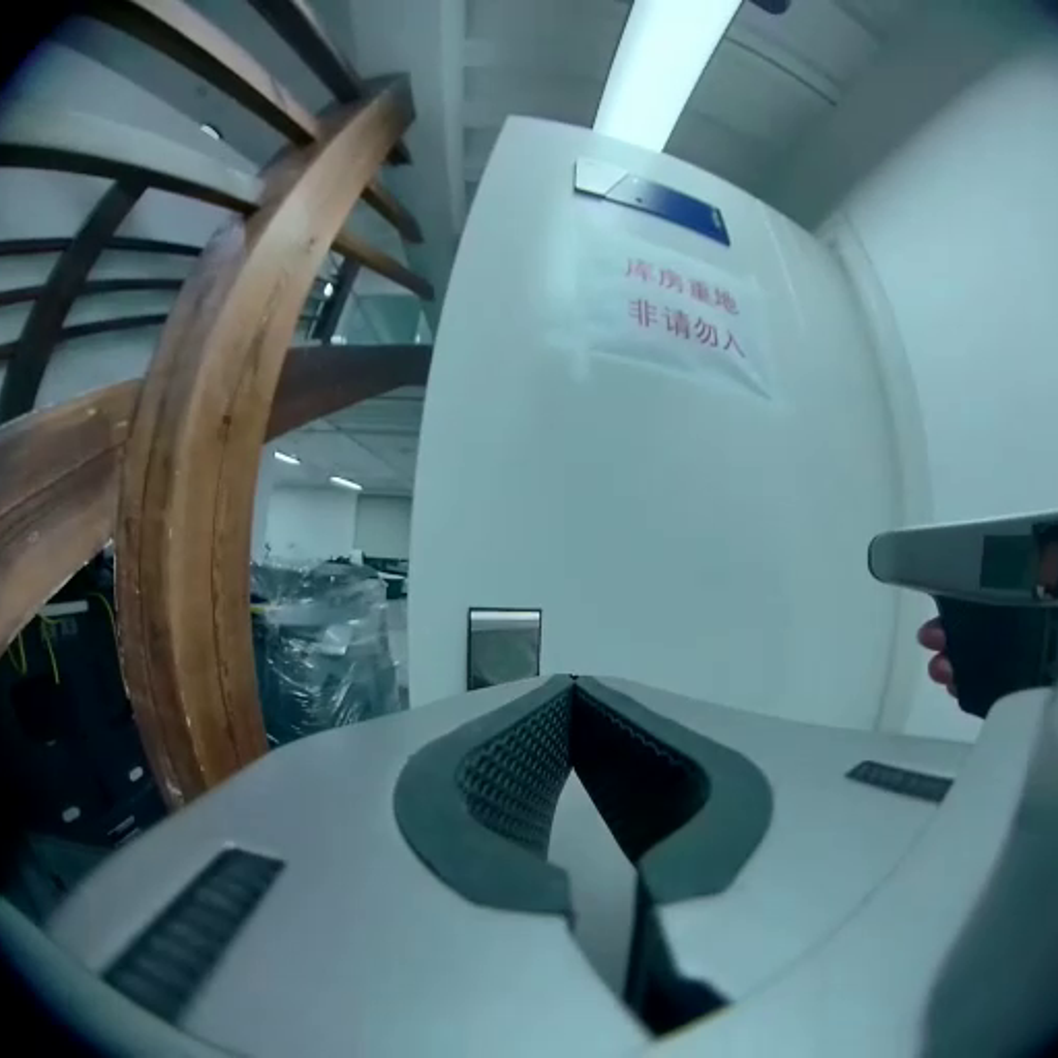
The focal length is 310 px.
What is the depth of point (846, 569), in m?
0.41
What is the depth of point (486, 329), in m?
0.28
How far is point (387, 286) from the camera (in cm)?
197.8
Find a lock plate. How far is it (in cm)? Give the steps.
Location: (505, 647)
Edges: (468, 648), (540, 648)
Size in the image = 540 − 468 = 72 px
Physical size ≈ 6.5 cm
Distance = focal length × physical size / size in the image = 310 × 6.5 / 72 = 28.0 cm
